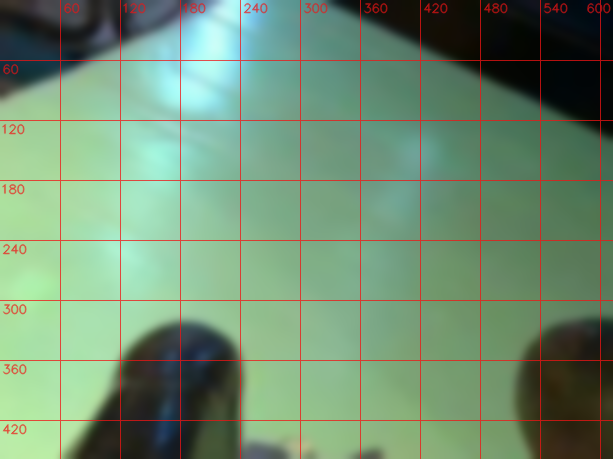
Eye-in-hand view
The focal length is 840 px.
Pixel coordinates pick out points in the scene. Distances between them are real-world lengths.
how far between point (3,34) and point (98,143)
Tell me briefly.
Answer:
I get 68.7 cm.
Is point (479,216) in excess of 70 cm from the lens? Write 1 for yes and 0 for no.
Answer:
0
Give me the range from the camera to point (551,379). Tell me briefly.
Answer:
About 9.7 cm from the camera.
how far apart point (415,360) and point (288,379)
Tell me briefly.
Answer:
It comes to 6.9 cm.
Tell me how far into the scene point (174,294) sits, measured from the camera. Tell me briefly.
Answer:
Around 37.9 cm.
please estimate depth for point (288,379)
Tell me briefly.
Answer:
The camera is 35.2 cm from point (288,379).
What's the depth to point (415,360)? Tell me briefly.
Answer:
It's roughly 38.9 cm from the lens.
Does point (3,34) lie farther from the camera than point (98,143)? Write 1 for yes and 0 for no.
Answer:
1
